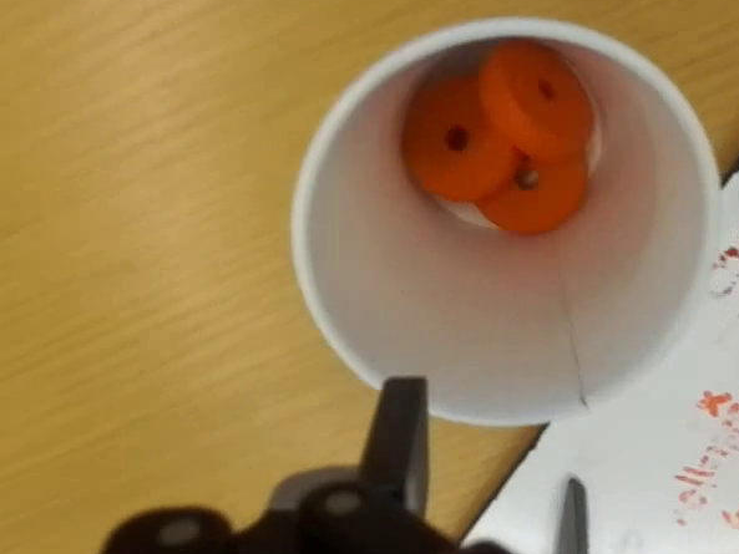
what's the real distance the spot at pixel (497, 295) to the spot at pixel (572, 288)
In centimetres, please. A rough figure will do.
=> 2 centimetres
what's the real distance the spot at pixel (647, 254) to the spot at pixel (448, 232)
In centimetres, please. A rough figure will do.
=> 8 centimetres
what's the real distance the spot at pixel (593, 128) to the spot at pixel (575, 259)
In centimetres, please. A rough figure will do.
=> 5 centimetres
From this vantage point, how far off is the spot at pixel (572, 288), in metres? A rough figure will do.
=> 0.25 metres
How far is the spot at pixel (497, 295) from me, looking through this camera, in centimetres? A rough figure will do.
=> 25 centimetres
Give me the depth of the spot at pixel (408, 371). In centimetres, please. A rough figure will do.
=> 21 centimetres
